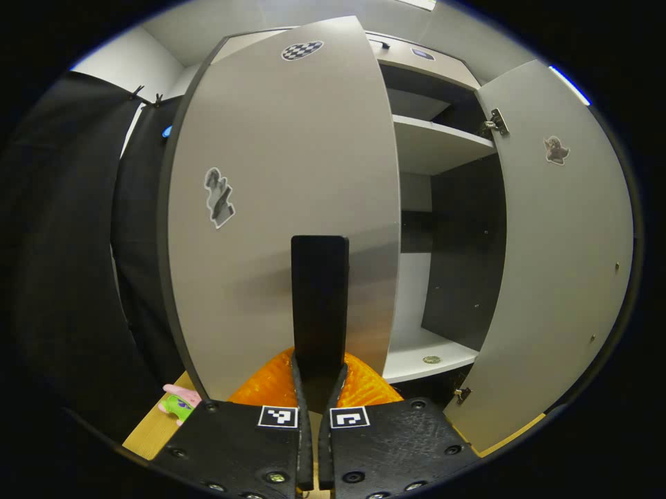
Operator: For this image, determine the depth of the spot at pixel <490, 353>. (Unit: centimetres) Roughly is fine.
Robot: 27 centimetres
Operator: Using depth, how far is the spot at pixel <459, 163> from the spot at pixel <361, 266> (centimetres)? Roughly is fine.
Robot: 37 centimetres
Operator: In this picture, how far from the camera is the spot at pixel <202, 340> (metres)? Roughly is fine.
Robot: 0.17 metres
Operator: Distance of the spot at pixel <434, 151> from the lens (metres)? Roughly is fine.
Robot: 0.33 metres
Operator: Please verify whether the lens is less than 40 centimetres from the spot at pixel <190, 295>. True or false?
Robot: true
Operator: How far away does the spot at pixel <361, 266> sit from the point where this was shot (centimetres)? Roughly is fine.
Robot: 18 centimetres
